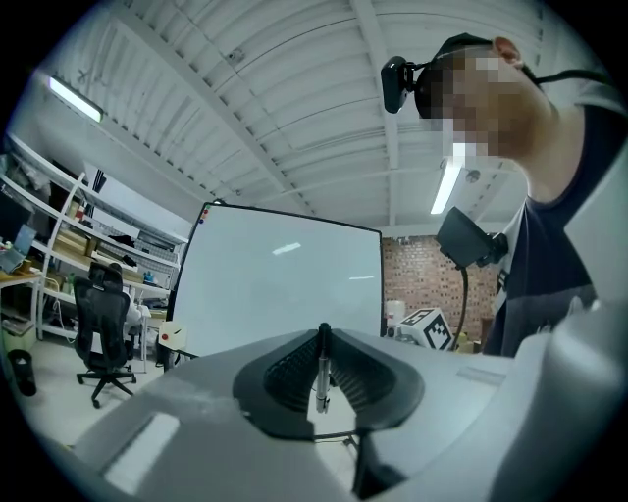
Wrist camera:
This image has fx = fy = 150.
I need the actual distance from the spot at pixel (x=370, y=121) to the spot at pixel (x=407, y=178), not the on-screen one. (Unit: centimetres) 95 cm.
Given 100 cm, is the spot at pixel (x=191, y=213) nearer the camera than that? No.
What's the distance to the spot at pixel (x=316, y=233) from the camera position in centimetres? 84 cm.
Depth estimate for the spot at pixel (x=370, y=121), please. (Unit: centimetres) 112 cm.
how far behind the spot at pixel (x=407, y=178), depth-wise, is the spot at pixel (x=211, y=192) in centimetres? 58 cm.
Along the viewing direction, how far away is the spot at pixel (x=231, y=180) in centimetres? 202 cm.
Compute the depth of the spot at pixel (x=316, y=189) in camera coordinates. (Unit: centimetres) 218 cm.
How far would I have to move to get from the spot at pixel (x=316, y=233) to the spot at pixel (x=316, y=189) in a straight line in centimetres? 160 cm.
